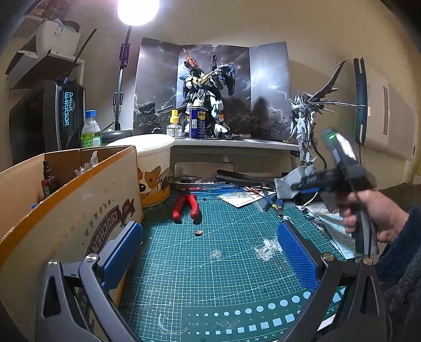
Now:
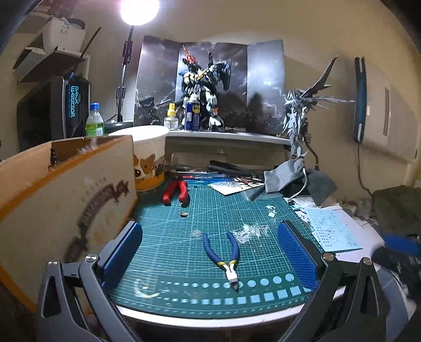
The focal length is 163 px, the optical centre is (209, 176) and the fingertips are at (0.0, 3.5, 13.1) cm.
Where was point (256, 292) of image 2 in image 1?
[289, 311]
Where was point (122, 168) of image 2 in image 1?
[127, 184]
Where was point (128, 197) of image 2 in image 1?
[135, 216]
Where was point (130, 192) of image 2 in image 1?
[136, 211]
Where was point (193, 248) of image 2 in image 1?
[215, 272]
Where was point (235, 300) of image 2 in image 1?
[270, 322]
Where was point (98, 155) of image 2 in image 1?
[102, 170]
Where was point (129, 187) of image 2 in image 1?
[135, 205]
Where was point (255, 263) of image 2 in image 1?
[283, 280]
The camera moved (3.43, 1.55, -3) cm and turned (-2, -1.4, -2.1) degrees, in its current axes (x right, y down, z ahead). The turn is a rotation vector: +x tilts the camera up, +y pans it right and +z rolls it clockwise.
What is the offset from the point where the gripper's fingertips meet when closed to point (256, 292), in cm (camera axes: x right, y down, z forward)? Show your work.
Match in image 1: (289, 311)
Lens distortion: too large to triangulate
Depth ≈ 15.6 cm
Right of the camera ≈ 5.7 cm
Down from the camera ≈ 14.2 cm
Offset = (right, down, depth) − fingertips = (5.7, 14.2, 15.6) − (0.0, 3.5, 13.1) = (5.7, 10.7, 2.5) cm
Between the fingers? no
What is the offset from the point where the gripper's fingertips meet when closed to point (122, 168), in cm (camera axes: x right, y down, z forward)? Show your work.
Match in image 1: (127, 184)
Lens distortion: too large to triangulate
Depth ≈ 25.6 cm
Right of the camera ≈ -15.4 cm
Down from the camera ≈ -1.4 cm
Offset = (right, down, depth) − fingertips = (-15.4, -1.4, 25.6) − (0.0, 3.5, 13.1) = (-15.4, -4.9, 12.5) cm
Between the fingers? no
